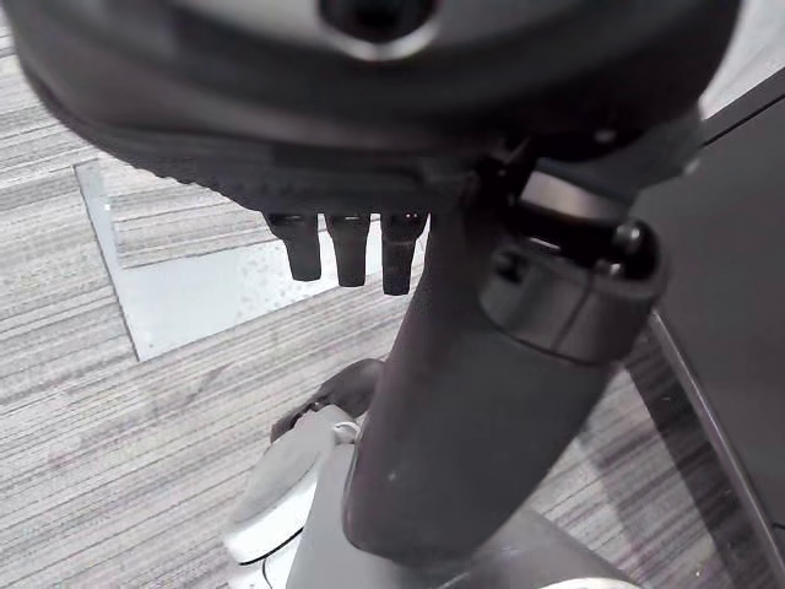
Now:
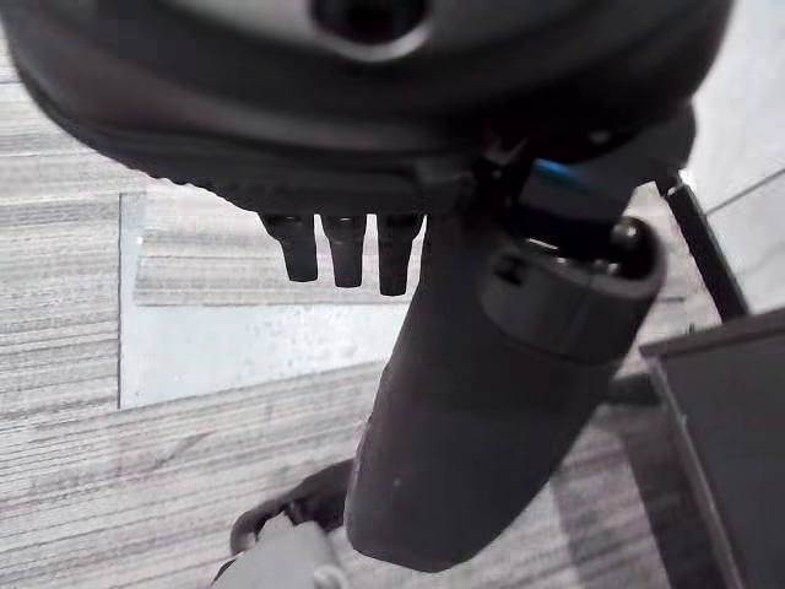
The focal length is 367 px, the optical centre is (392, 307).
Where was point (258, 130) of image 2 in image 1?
on the gripper
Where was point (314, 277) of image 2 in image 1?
on the gripper
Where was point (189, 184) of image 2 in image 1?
on the gripper
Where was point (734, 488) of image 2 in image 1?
[684, 439]
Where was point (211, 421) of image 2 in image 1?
on the gripper
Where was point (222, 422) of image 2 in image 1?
on the gripper
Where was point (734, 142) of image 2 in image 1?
out of view
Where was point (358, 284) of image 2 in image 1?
on the gripper
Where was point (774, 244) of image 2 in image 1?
out of view
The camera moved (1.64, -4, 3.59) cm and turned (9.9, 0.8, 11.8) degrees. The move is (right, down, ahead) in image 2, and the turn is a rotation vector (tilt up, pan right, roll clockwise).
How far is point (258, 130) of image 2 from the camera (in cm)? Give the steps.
Match in image 1: it moves with the camera, so can't triangulate
Depth by eye: about 4.8 cm
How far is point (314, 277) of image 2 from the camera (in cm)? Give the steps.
Match in image 1: it moves with the camera, so can't triangulate
Depth by eye: about 5.9 cm
